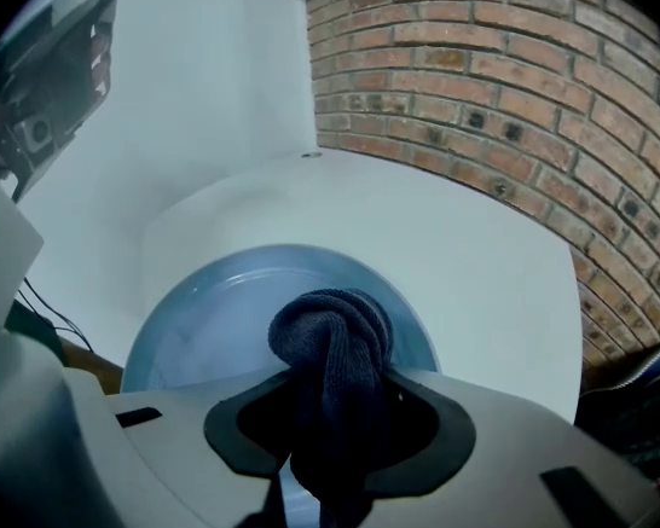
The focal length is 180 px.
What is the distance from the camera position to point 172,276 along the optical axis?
210mm

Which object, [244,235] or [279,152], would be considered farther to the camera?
[279,152]

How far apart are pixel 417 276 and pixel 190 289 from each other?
0.228 metres

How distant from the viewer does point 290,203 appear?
0.307 metres

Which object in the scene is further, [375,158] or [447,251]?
[375,158]

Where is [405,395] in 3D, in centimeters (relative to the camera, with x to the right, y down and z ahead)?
(3.2, 5.6, 6.3)

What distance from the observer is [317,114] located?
1.731 ft

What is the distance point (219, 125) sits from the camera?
39.9 centimetres

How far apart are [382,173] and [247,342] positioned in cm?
41.3

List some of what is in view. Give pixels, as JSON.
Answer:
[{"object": "dark blue knitted cloth", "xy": [330, 328]}]

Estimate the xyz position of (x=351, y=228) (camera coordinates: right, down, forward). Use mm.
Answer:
(28, -47, 242)

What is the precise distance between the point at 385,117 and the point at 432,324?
496 mm

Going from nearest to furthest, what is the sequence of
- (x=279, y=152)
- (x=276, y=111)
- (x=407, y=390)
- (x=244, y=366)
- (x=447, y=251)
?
(x=407, y=390) < (x=244, y=366) < (x=447, y=251) < (x=276, y=111) < (x=279, y=152)

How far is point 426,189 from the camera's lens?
326 mm

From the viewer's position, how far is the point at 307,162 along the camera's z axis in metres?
0.477

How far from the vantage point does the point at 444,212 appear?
0.266 m

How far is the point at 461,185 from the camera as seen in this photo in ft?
1.137

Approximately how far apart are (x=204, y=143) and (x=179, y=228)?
0.288 metres
